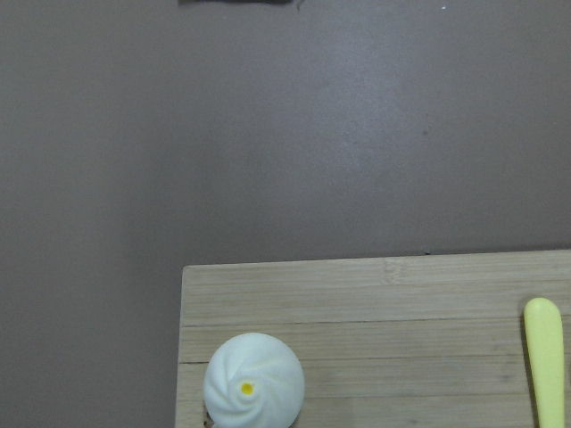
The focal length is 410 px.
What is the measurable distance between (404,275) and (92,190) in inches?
9.69

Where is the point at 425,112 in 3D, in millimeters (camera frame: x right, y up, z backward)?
(111, 80, -330)

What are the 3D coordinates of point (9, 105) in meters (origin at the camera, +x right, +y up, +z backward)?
(-0.240, 0.093, -0.356)

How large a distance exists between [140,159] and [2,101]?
143 mm

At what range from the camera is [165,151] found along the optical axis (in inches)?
13.16

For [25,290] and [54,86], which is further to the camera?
[54,86]

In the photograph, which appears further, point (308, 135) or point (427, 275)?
point (308, 135)

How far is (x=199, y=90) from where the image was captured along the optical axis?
349 mm

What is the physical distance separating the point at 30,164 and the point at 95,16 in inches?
5.97

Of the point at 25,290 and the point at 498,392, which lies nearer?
the point at 498,392

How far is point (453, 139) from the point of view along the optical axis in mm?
322

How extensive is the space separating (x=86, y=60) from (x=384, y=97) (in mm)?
262

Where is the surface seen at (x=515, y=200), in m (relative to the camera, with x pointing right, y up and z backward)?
(0.169, 0.009, -0.304)

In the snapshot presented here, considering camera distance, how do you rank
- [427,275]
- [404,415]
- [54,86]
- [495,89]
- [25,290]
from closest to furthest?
[404,415] < [427,275] < [25,290] < [495,89] < [54,86]

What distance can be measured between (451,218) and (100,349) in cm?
26.9

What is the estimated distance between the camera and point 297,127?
1.093ft

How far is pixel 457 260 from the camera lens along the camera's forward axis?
277 millimetres

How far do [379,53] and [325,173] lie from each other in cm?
11.9

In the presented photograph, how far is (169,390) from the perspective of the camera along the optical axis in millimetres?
279

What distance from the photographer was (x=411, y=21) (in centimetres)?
35.7

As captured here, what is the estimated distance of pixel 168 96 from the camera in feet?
1.145

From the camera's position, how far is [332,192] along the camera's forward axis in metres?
0.315

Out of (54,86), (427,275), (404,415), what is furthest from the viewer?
(54,86)
